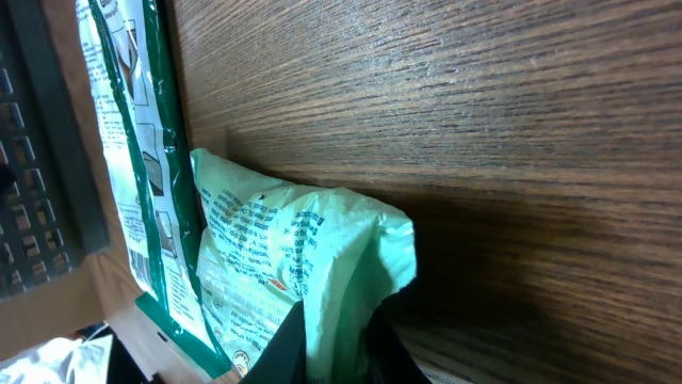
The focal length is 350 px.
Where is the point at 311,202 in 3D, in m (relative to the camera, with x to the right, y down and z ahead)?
(-0.007, 0.003, 0.094)

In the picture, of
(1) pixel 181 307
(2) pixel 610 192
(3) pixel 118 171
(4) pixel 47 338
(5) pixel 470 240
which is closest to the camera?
(2) pixel 610 192

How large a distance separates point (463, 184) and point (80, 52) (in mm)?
366

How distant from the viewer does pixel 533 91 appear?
6.4 centimetres

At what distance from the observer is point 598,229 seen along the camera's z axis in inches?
2.43

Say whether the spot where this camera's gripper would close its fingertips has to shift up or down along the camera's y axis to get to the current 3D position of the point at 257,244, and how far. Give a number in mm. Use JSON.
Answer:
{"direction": "up", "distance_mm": 18}

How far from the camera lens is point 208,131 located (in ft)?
0.530

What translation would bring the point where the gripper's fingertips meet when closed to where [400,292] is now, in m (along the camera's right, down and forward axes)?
(0.018, -0.005, 0.006)

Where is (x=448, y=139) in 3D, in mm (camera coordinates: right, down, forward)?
(25, -12, 78)

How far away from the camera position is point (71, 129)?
1.321 feet

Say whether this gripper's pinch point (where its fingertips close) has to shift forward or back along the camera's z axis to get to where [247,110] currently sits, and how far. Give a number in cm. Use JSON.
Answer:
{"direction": "forward", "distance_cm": 3.9}

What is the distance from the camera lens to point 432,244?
0.088 meters

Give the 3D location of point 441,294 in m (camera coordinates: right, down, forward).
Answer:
(0.027, 0.027, 0.090)

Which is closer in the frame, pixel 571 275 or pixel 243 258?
pixel 571 275

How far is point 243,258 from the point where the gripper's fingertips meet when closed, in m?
0.041

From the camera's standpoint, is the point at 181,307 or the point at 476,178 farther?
the point at 181,307

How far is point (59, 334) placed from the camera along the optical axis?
0.701 metres

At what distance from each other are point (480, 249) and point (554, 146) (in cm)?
2.8

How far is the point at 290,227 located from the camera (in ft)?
0.312

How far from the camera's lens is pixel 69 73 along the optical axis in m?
0.357

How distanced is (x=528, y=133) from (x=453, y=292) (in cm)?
4.3

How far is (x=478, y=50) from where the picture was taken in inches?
2.70

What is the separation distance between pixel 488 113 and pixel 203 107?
0.132 meters

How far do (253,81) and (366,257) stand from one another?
82 millimetres

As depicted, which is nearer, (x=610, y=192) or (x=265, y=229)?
(x=610, y=192)

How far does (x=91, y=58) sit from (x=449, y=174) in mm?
254

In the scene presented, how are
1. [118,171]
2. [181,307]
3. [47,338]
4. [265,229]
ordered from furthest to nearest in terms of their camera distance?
[47,338]
[118,171]
[181,307]
[265,229]
